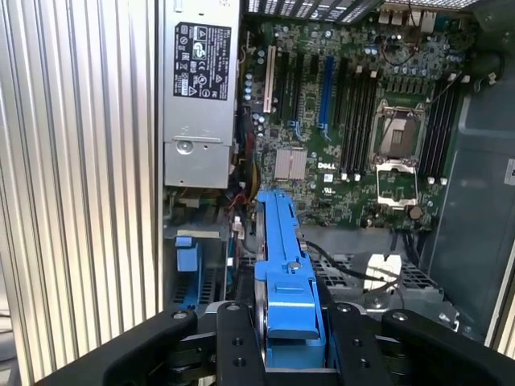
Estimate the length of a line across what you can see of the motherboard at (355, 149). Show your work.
Actual span ≈ 29.0 cm
Endpoints: (354, 227), (358, 25)
Span in pixels = √((358 − 354)² + (227 − 25)²) = 202 px
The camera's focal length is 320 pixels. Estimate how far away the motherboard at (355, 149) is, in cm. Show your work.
Depth = focal length × actual span ÷ span in pixels = 320 × 29.0 ÷ 202 = 45.9 cm
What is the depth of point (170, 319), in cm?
10.3
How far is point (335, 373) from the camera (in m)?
0.087
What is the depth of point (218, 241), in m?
0.393
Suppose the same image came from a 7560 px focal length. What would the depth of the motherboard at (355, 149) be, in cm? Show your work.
Depth = focal length × actual span ÷ span in pixels = 7560 × 29.0 ÷ 202 = 1085.3 cm
